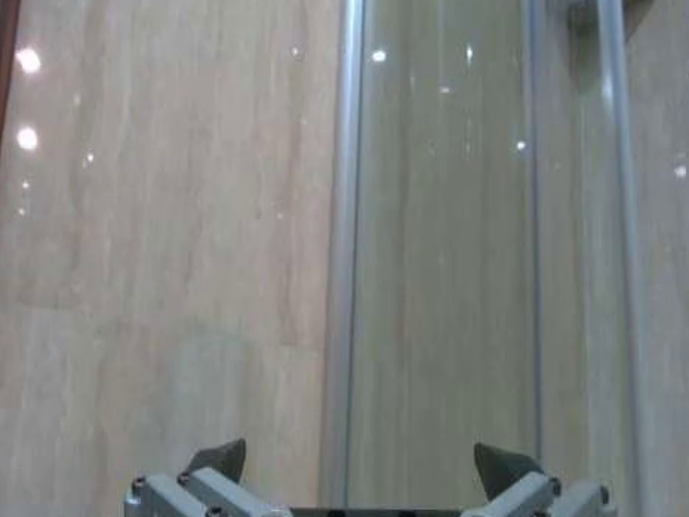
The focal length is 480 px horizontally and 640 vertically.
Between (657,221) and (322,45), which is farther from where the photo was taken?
(657,221)

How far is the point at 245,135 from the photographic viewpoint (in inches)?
31.79

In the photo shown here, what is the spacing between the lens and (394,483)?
78.9 cm

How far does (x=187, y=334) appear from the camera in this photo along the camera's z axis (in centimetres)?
71.3

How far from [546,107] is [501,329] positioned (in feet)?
1.767

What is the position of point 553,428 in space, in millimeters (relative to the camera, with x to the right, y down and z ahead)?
(519, 317, 1175)

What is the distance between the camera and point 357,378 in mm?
831

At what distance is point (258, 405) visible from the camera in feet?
2.495

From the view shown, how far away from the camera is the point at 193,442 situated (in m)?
0.698

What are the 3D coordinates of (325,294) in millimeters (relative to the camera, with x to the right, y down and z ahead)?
(-34, 48, 855)

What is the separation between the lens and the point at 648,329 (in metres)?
1.222

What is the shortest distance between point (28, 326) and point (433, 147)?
0.586 m

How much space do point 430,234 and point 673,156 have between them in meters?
0.922

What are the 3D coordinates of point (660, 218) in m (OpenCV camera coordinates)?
(0.822, -0.077, 1.255)

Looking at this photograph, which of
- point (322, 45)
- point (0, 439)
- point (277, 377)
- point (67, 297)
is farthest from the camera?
point (322, 45)

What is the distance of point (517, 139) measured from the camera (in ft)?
4.119

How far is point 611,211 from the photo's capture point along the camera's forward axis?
1.364 metres

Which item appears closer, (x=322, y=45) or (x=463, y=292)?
(x=463, y=292)

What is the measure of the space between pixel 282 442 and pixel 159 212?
0.334m

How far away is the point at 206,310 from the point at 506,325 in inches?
28.23

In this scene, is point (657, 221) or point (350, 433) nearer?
point (350, 433)

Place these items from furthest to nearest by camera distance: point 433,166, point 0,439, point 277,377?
1. point 277,377
2. point 433,166
3. point 0,439

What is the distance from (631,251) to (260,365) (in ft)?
3.463
